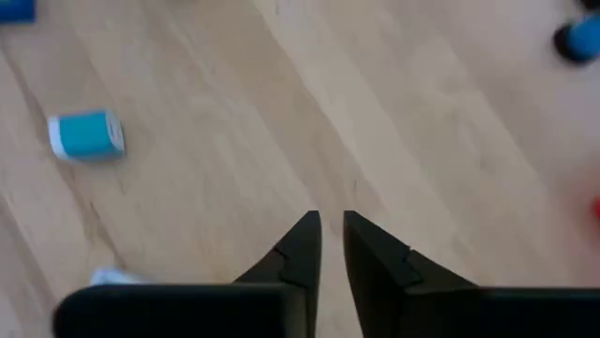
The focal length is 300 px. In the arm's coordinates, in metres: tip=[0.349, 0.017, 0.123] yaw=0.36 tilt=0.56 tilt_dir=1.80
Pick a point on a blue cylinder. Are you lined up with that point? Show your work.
Blue cylinder: pixel (86, 133)
Spot straight below the gripper: (302, 226)
Error right in the image ≈ -0.146 m
Error up in the image ≈ 0.059 m
Image right, in the arm's axes = (cos(yaw), sin(yaw)) = (cos(0.36), sin(0.36)) = (0.936, 0.352)
Image up, in the arm's axes = (-sin(yaw), cos(yaw)) = (-0.352, 0.936)
Move = error right × image right + error up × image up = -0.146 × (0.936, 0.352) + 0.059 × (-0.352, 0.936) = (-0.157, 0.004) m
New position = tip + move = (0.349, 0.017) + (-0.157, 0.004) = (0.192, 0.021) m
Distance to move = √((-0.157)² + 0.004²) = 0.157 m
Lined up (within 0.02 m)? 0.157 ≥ 0.02, so no
